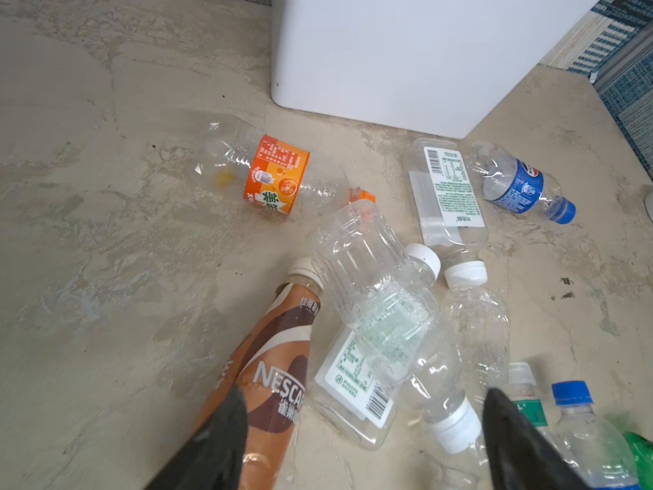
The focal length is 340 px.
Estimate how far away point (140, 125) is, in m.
0.306
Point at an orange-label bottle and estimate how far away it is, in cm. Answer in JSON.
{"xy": [278, 166], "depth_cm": 27.2}
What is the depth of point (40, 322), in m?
0.221
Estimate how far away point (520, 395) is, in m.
0.288
